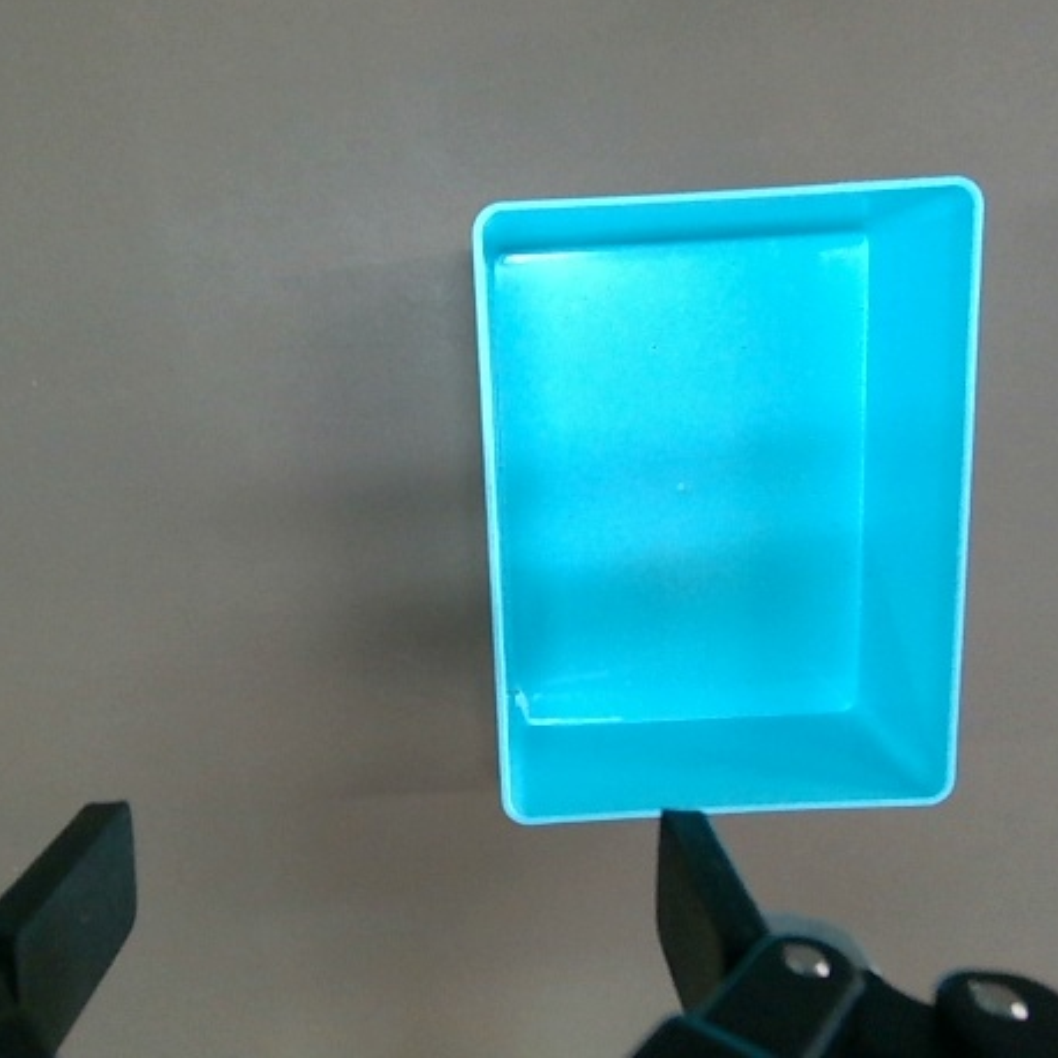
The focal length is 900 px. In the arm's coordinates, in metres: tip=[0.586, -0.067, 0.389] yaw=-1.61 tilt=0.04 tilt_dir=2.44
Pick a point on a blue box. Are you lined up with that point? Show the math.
Blue box: pixel (726, 377)
Spot straight below the gripper: (456, 509)
Gap right in the picture ≈ 0.163 m
Gap up in the picture ≈ 0.077 m
Picture right, in the arm's axes = (cos(yaw), sin(yaw)) = (cos(-1.61), sin(-1.61)) = (-0.039, -0.999)
Picture up, in the arm's axes = (-sin(yaw), cos(yaw)) = (0.999, -0.039)
Move = gap right · picture right + gap up · picture up = 0.163 · (-0.039, -0.999) + 0.077 · (0.999, -0.039) = (0.071, -0.166) m
New position = tip + move = (0.586, -0.067) + (0.071, -0.166) = (0.657, -0.233) m
Length of the move = √(0.071² + (-0.166)²) = 0.181 m
Lined up (within 0.02 m)? 0.181 ≥ 0.02, so no
